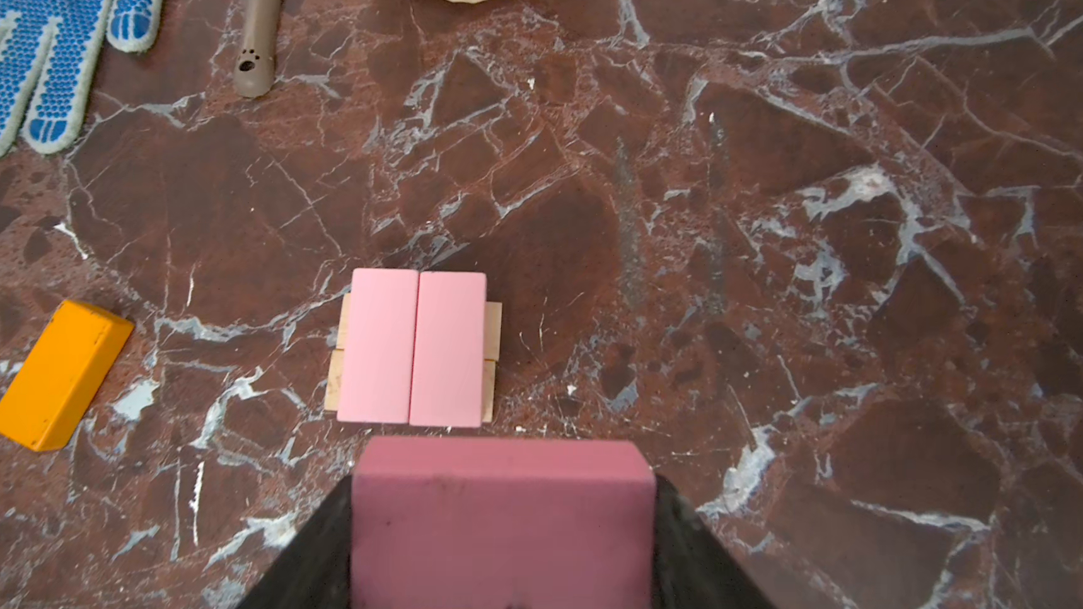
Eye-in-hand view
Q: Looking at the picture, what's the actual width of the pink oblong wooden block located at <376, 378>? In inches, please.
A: 1.1 inches
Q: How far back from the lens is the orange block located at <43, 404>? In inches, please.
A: 7.5 inches
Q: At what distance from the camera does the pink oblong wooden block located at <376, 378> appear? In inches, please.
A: 7.1 inches
